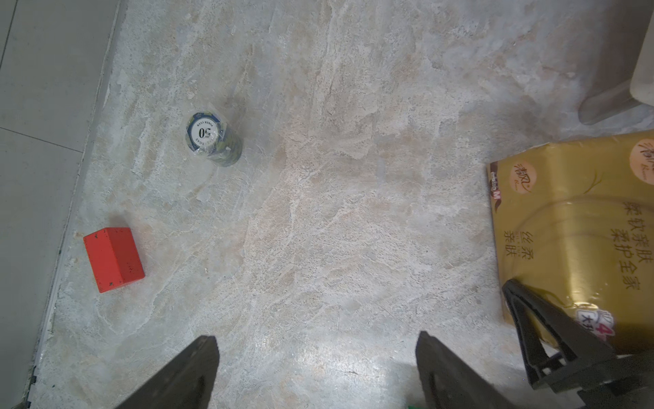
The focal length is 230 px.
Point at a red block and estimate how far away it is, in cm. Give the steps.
Pixel: (110, 244)
Endpoints: (105, 228), (122, 286)
Size in pixels = sqrt((122 - 105)^2 + (286 - 228)^2) = 60 px
Actual size ≈ 5.8 cm
Distance from the camera = focal length * actual size / size in pixels = 230 * 5.8 / 60 = 22.2 cm
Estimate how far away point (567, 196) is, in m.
0.174
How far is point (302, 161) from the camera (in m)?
0.253
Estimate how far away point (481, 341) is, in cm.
23.7
